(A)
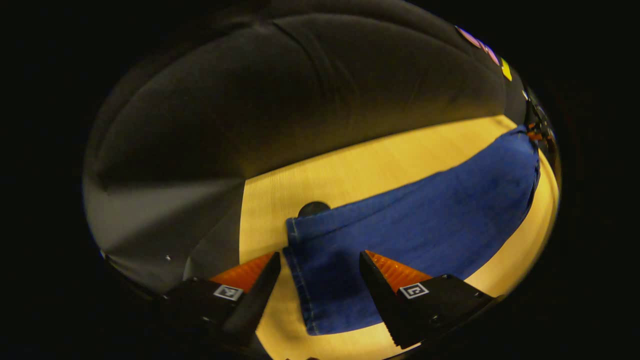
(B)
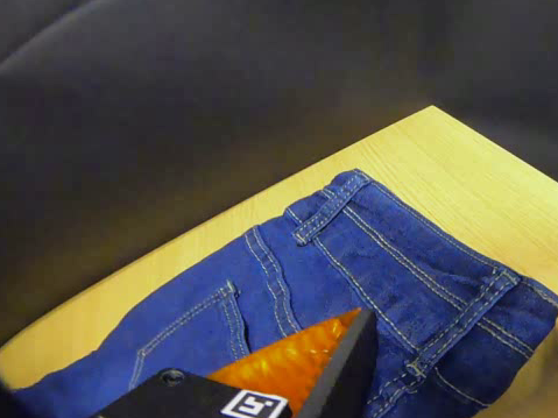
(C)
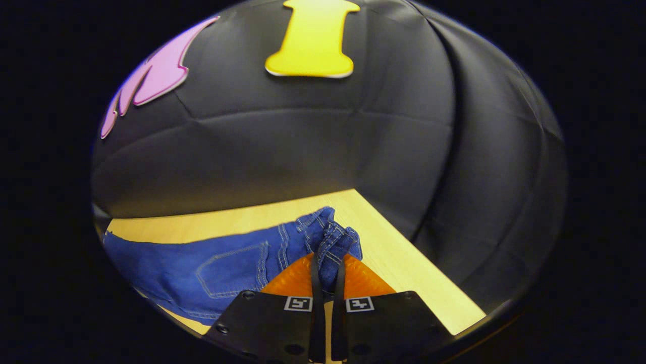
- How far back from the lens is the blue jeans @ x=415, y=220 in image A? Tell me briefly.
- The depth is 8 in.
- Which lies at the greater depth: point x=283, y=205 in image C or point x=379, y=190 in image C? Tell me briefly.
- Point x=379, y=190 in image C, it's more distant.
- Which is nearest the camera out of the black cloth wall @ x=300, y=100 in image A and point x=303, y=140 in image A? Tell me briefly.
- That would be the black cloth wall @ x=300, y=100 in image A.
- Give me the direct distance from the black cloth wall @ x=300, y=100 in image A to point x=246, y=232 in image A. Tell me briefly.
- It comes to 12 in.
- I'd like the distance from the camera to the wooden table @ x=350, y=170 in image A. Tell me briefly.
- Around 13 in.
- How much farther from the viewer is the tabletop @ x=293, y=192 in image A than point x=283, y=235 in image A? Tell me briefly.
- by 2 in
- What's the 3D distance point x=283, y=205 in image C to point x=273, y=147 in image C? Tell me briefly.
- They're about 6 in apart.
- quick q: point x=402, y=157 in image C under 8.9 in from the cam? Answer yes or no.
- no
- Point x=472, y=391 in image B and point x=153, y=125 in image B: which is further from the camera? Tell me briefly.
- I think point x=153, y=125 in image B.
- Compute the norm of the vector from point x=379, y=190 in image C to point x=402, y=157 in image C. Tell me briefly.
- About 5 in, straight-line.
